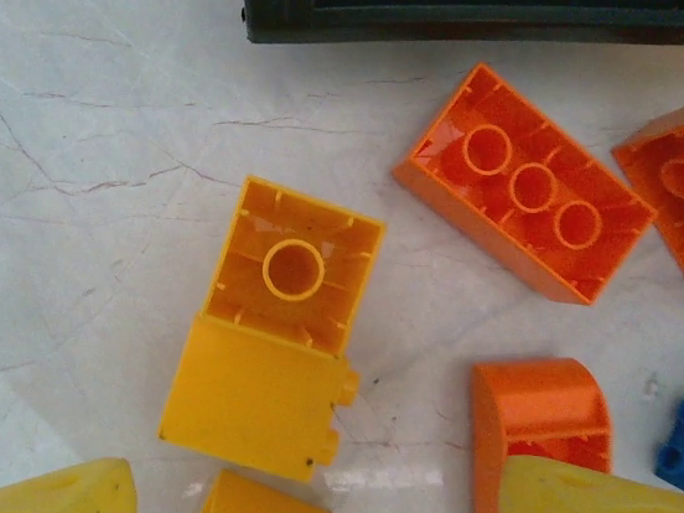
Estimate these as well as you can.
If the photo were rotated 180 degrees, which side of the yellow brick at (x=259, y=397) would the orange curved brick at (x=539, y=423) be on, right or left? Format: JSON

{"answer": "left"}

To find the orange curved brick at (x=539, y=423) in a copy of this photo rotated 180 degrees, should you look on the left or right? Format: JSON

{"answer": "left"}

